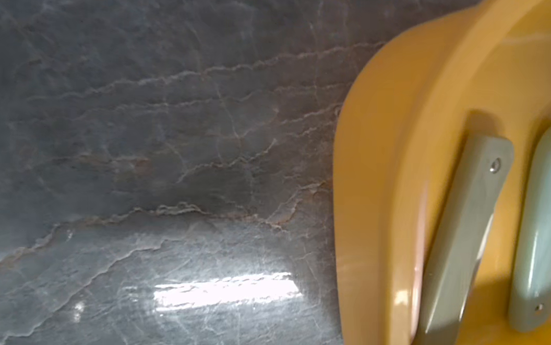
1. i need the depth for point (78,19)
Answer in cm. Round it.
10 centimeters
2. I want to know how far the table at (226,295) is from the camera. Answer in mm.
133 millimeters
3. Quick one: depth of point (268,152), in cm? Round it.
12 centimeters
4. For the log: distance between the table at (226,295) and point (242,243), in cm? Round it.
2 centimeters
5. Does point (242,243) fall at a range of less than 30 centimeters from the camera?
Yes
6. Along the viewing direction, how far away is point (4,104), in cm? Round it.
10 centimeters
